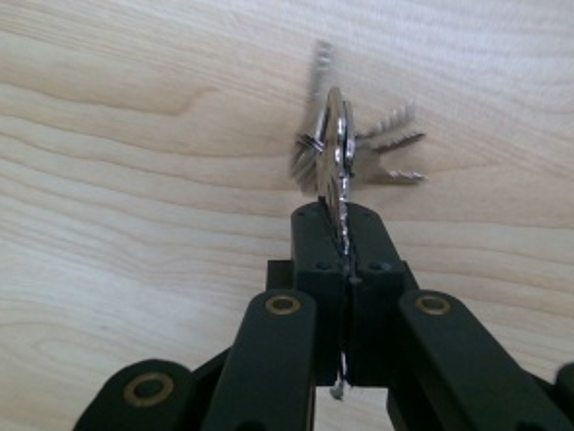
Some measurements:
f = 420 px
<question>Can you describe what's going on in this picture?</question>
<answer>A black two-jawed gripper is holding a bunch of metal keys by their ring or the key heads. Several keys fan out beyond the jaws, a little blurred. Behind them is a light wood-grain surface.</answer>
<question>What's the distance to the spot at pixel (540, 222) from the camera position?</question>
<answer>15.8 centimeters.</answer>
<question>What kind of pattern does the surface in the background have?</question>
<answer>It has a wavy wood-grain pattern.</answer>
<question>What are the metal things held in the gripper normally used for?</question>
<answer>Opening and closing locks.</answer>
<question>i need the depth for the spot at pixel (448, 150)</question>
<answer>15.5 centimeters.</answer>
<question>How far is the spot at pixel (328, 80) located from the pale wooden worktop at (82, 177)?</question>
<answer>10.5 centimeters.</answer>
<question>What's the distance from my viewpoint to the pale wooden worktop at (82, 177)?</question>
<answer>17.1 centimeters.</answer>
